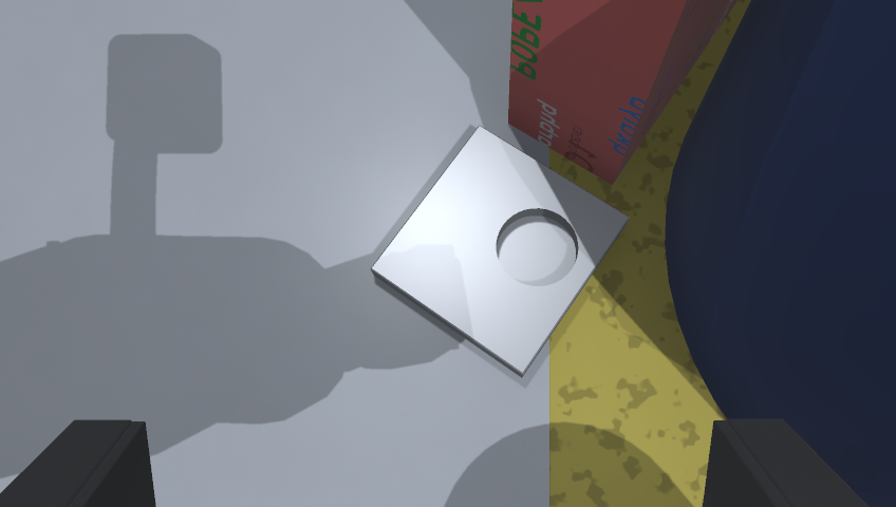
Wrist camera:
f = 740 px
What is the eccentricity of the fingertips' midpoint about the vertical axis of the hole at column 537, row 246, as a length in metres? roughly 0.09 m
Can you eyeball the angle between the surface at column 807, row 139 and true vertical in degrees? roughly 1°
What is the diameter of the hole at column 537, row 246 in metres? roughly 0.03 m
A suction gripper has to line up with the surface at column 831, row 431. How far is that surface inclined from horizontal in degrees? roughly 89°
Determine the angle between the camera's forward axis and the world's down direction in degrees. roughly 17°
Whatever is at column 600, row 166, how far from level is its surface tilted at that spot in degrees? roughly 90°
